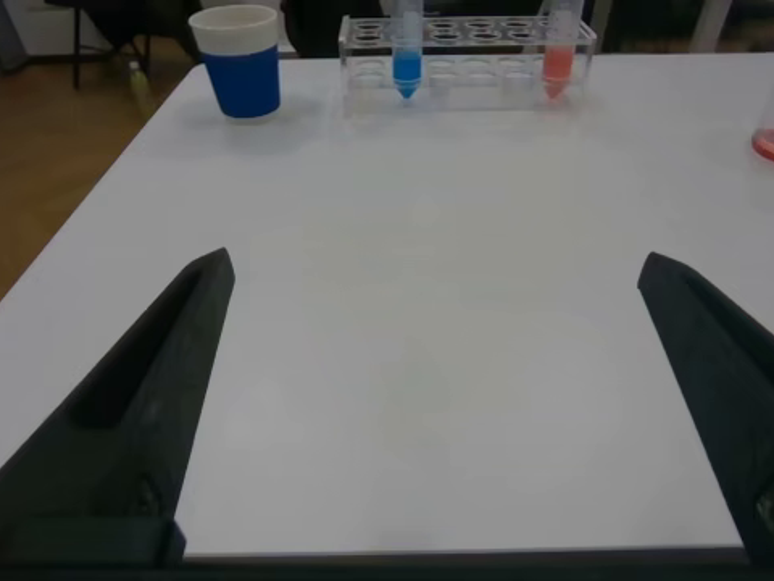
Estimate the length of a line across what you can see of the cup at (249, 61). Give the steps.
Real span ≈ 6.4 cm
Opposite edges: (205, 63), (277, 61)
Span in the image = sqrt((277 - 205)^2 + (63 - 61)^2) = 72 px
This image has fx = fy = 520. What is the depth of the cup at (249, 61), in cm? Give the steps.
Depth = focal length * real span / span in the image = 520 * 6.4 / 72 = 46.2 cm
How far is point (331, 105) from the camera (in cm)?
52.7
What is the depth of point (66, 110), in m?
2.28
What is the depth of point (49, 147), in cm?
202.4
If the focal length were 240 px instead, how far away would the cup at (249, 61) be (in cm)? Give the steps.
Depth = focal length * real span / span in the image = 240 * 6.4 / 72 = 21.3 cm
